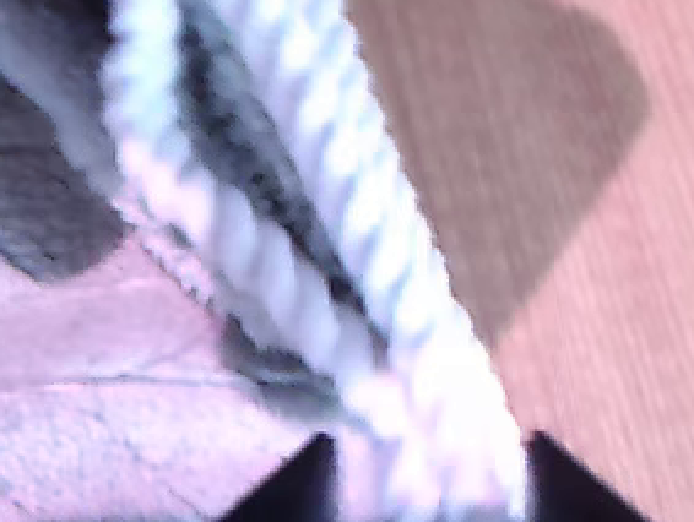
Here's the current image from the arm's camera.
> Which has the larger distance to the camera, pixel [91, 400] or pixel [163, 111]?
pixel [91, 400]
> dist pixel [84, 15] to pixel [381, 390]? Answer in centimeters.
6.2
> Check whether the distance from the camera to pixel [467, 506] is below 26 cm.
yes
